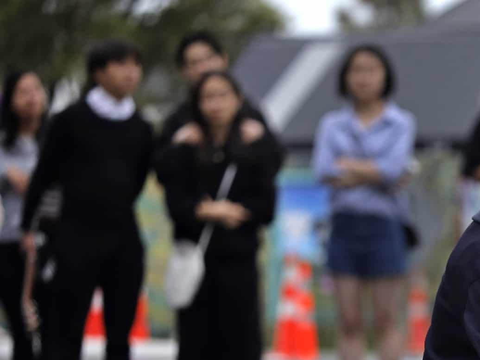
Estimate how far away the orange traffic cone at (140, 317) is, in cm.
3299.3
